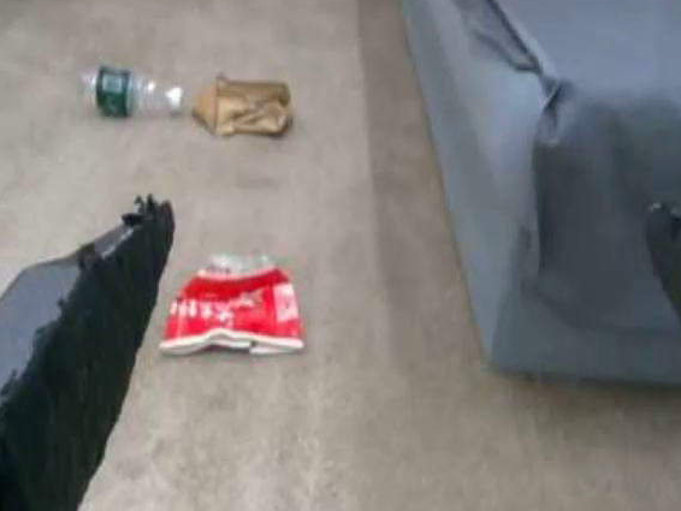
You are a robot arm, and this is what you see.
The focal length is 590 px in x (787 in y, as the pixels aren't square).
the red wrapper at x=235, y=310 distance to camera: 29 inches
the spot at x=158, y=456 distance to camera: 25 inches
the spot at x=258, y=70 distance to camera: 51 inches
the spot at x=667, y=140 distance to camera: 21 inches
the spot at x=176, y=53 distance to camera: 52 inches
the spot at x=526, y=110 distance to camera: 22 inches
